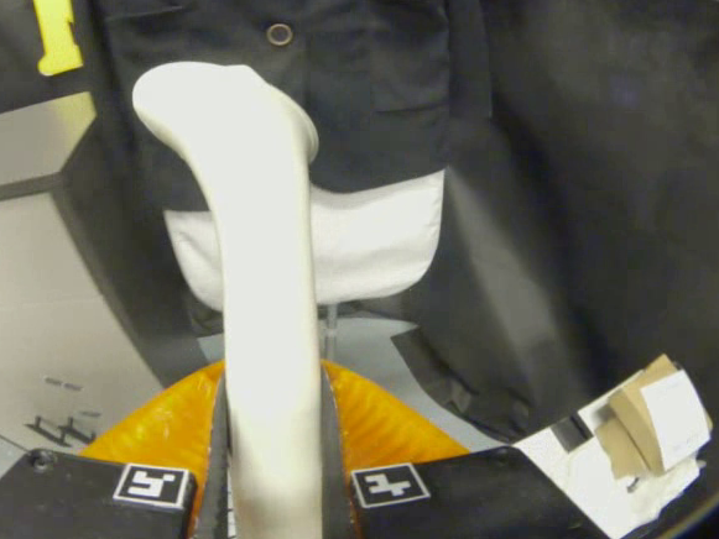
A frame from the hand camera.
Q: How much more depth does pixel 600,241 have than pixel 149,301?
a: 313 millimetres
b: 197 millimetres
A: b
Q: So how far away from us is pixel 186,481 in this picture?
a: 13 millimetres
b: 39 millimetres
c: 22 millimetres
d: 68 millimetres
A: d
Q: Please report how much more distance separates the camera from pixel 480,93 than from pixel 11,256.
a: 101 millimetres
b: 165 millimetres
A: b
